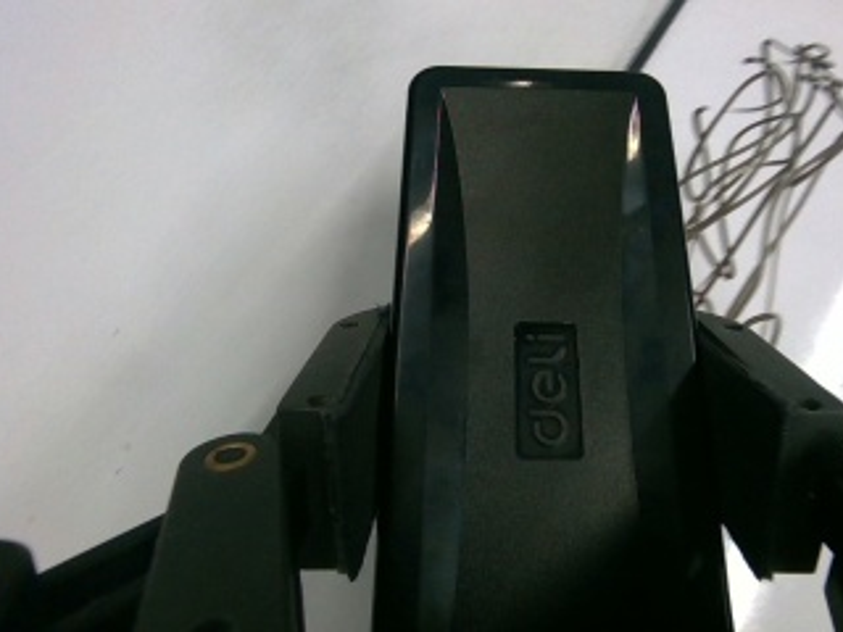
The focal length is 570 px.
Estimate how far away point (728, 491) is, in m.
0.073
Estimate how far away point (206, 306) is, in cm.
13.9
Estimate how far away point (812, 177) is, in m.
0.150
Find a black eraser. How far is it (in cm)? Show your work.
Position in the image: (538, 327)
Endpoints: (396, 348), (691, 348)
Size in pixels = 691 - 396 = 295 px
Physical size ~ 4.1 cm
Depth = focal length * physical size / size in pixels = 570 * 4.1 / 295 = 7.9 cm
